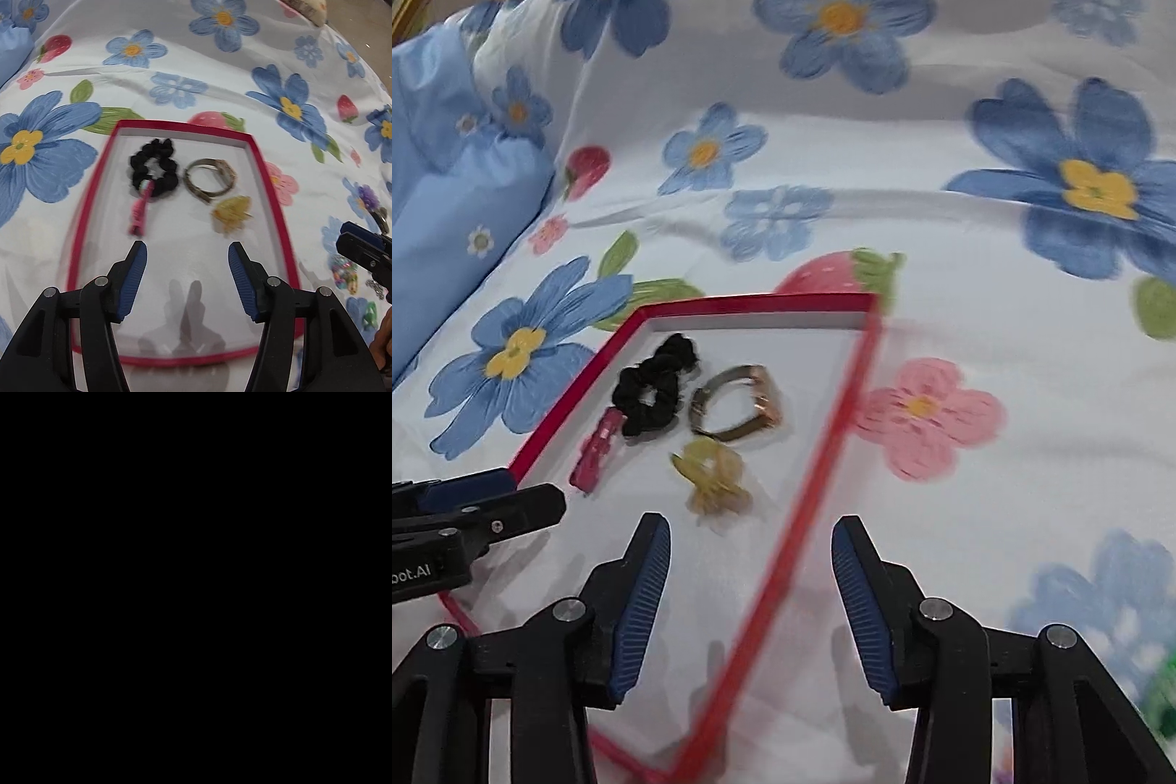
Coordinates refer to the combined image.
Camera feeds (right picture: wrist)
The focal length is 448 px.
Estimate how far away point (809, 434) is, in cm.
24.5
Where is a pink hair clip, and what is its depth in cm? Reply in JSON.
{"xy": [593, 456], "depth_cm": 27.4}
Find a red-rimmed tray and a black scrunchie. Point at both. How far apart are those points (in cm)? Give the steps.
Red-rimmed tray: pixel (832, 435), depth: about 21.4 cm
Black scrunchie: pixel (655, 388), depth: about 29.8 cm
Gap across the image: about 10.7 cm
Depth gap = 29.8 - 21.4 = 8.4 cm
Straight-line distance = sqrt(gap across the image^2 + depth gap^2) = sqrt(10.7^2 + 8.4^2) = 13.6 cm
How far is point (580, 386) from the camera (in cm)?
32.8
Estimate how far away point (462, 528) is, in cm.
13.6
